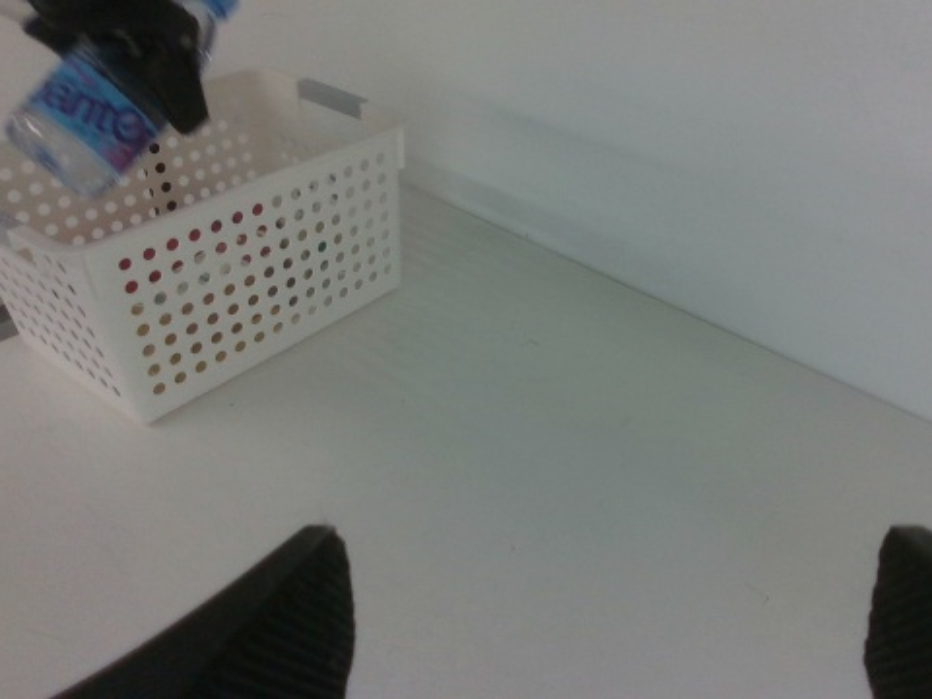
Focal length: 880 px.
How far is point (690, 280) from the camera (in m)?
0.704
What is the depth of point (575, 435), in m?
0.598
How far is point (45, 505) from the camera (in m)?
0.537
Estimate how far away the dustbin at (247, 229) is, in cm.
61.2
